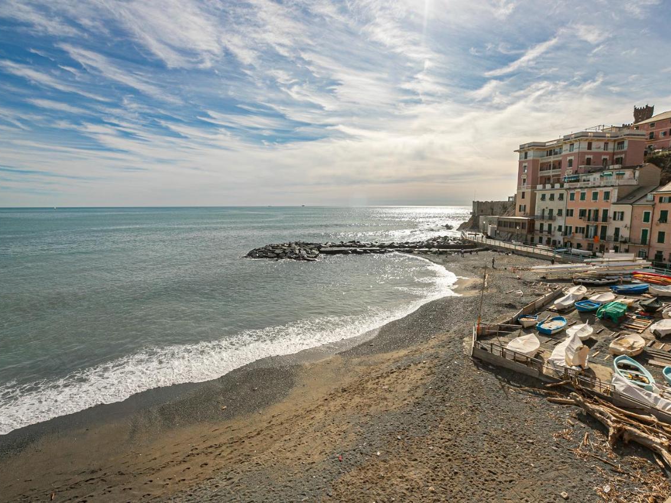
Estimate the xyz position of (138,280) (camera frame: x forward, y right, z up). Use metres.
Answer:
(45.20, -25.93, -3.86)

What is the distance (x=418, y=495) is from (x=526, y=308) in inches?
803

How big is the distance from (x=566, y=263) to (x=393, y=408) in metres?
39.5

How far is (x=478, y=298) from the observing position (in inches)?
1314

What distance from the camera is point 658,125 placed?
61837 mm

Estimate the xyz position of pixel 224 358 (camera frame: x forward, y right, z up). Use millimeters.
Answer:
(22994, -7500, -7285)

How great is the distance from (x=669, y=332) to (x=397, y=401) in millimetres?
18780

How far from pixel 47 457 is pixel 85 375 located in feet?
23.9

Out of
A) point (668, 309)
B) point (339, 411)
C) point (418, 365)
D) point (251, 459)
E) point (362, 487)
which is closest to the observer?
point (362, 487)

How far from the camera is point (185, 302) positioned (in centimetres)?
3500

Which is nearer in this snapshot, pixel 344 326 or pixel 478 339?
pixel 478 339

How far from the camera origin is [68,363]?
74.3 ft

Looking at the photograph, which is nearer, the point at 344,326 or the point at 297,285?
the point at 344,326

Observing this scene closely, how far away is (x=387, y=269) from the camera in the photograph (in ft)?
171

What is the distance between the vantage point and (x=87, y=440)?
51.5 ft

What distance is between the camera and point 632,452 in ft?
38.1

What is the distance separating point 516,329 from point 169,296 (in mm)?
34231

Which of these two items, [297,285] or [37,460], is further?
[297,285]

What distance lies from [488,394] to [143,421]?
16925 millimetres

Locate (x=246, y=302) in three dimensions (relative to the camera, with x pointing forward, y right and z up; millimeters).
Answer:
(34991, -9121, -5362)

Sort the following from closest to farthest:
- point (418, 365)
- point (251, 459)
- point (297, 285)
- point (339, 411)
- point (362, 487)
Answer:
1. point (362, 487)
2. point (251, 459)
3. point (339, 411)
4. point (418, 365)
5. point (297, 285)

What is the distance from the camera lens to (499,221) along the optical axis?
65.8 m

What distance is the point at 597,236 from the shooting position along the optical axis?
4444 cm
